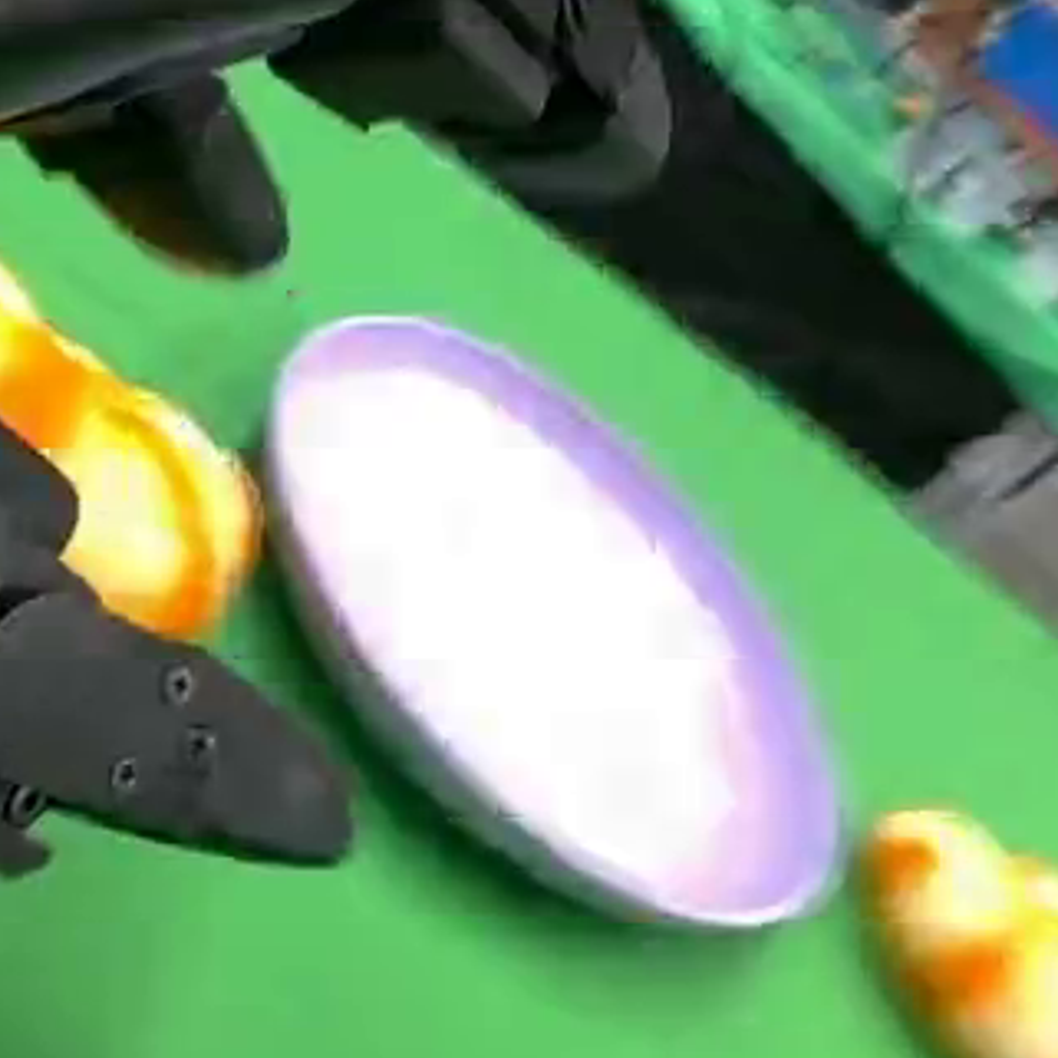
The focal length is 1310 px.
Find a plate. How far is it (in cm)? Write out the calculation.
Location: (545, 657)
Endpoints: (298, 347), (787, 917)
Size in pixels = √((787 − 298)² + (917 − 347)²) = 751 px
Physical size ≈ 19.0 cm
Depth = focal length × physical size ÷ size in pixels = 1310 × 19.0 ÷ 751 = 33.1 cm
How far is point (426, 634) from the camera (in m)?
0.33
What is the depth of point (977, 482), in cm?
107.3
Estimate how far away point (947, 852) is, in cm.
36.6
